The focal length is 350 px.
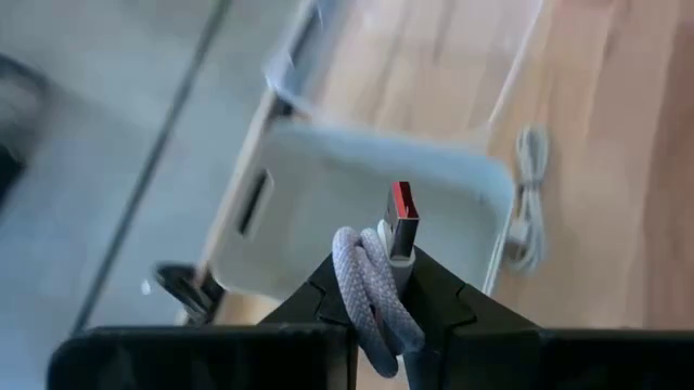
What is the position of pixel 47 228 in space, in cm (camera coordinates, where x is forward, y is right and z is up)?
(188.4, -164.1, -16.4)

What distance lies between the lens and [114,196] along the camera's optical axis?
69.97 inches

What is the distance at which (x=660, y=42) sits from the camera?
0.905ft

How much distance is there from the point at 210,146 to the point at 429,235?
1.55 metres

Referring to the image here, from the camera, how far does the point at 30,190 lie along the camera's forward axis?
203.1cm

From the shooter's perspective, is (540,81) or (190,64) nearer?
(540,81)

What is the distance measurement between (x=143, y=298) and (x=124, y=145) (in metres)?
0.85

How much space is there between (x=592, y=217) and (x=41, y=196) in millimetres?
2594

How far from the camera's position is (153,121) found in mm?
1831

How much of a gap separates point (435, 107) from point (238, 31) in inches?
70.14

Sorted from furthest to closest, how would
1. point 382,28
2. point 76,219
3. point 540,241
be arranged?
point 76,219 > point 382,28 > point 540,241

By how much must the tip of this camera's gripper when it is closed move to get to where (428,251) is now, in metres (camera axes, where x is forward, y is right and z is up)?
(0.177, 0.055, -0.025)

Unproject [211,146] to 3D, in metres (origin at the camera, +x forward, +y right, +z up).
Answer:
(1.639, -0.642, 0.240)

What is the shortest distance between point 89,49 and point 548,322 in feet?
9.43

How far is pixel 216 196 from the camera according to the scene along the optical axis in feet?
5.07

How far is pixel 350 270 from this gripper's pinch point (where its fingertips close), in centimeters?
3.8

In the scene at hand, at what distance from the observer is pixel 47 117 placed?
2180 millimetres

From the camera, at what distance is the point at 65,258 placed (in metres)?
1.77

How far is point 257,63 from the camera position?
1693mm

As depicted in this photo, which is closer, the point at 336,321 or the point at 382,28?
the point at 336,321

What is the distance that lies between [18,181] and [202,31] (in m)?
1.46

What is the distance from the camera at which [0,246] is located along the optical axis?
1.97 m

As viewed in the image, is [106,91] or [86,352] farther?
[106,91]

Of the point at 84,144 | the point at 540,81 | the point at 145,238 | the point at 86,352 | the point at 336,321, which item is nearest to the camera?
the point at 86,352

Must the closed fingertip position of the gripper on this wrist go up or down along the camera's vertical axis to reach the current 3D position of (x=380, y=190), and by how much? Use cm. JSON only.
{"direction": "up", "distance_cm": 2.6}

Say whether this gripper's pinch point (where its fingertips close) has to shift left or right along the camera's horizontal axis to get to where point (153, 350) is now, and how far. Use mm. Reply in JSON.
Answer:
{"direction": "left", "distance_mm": 29}

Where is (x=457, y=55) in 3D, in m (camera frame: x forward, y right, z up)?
(0.336, 0.104, 0.137)
